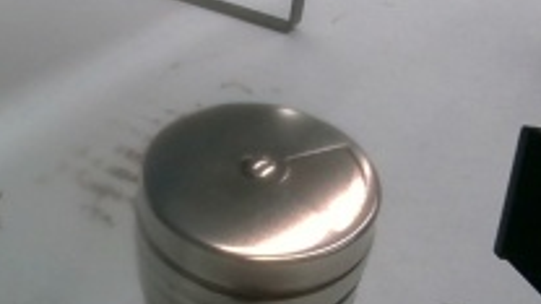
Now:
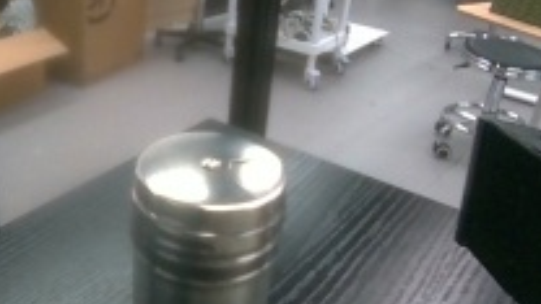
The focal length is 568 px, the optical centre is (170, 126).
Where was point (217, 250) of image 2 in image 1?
moved
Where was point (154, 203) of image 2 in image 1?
moved
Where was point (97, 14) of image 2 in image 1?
out of view
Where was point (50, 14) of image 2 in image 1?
out of view
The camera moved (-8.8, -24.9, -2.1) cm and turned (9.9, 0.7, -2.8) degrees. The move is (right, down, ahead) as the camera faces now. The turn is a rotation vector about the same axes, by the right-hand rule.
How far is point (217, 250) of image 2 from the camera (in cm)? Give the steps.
In image 1: it moved, so can't triangulate
Depth by eye ≈ 13.7 cm
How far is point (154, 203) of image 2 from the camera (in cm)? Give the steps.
In image 1: it moved, so can't triangulate
Depth by eye ≈ 13.9 cm
